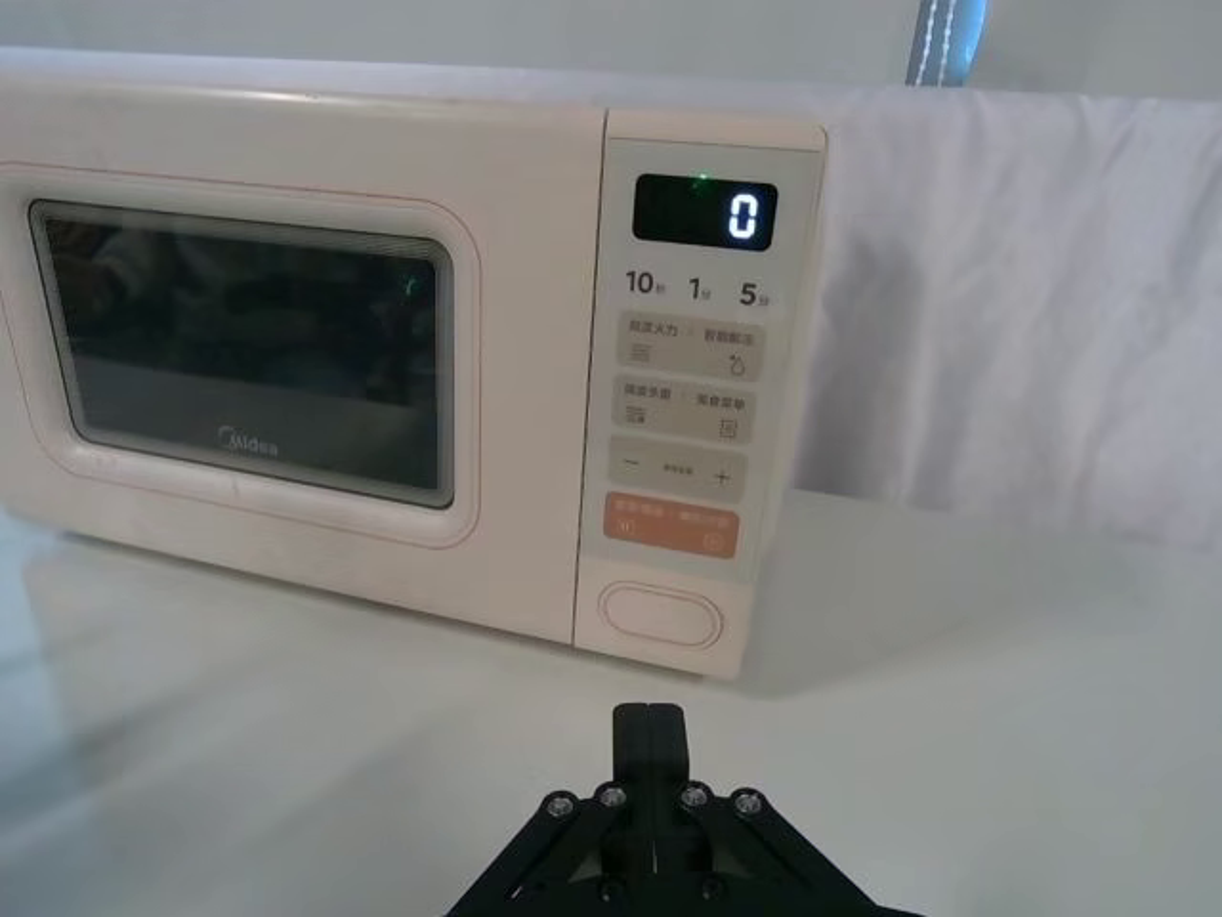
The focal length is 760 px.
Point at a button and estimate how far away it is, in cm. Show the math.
Location: (661, 610)
Edges: (600, 601), (721, 629)
Apparent size = sqrt((721 - 600)^2 + (629 - 601)^2) = 124 px
Actual size: about 5.7 cm
Distance = focal length * actual size / apparent size = 760 * 5.7 / 124 = 34.9 cm
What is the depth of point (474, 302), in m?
0.32
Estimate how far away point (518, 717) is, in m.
0.34
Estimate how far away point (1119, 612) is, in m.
0.46
